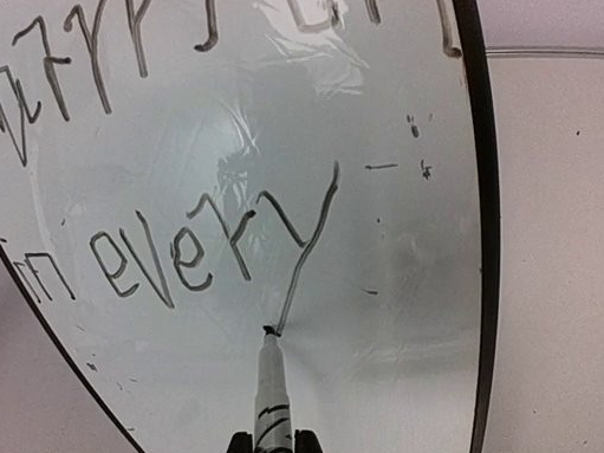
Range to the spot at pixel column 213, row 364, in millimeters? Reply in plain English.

The z-distance from the camera to the spot at pixel column 213, row 364 is 162 millimeters.

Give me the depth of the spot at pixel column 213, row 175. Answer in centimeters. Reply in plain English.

From the viewpoint of this photo, the spot at pixel column 213, row 175 is 11.6 centimeters away.

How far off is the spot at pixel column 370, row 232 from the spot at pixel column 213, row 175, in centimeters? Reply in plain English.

The vector from the spot at pixel column 213, row 175 to the spot at pixel column 370, row 232 has a length of 4.8 centimeters.

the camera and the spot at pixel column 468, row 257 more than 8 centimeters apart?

yes

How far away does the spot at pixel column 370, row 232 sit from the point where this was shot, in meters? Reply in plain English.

Seen from the camera, the spot at pixel column 370, row 232 lies at a depth of 0.112 meters.

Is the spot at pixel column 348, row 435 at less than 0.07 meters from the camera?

no

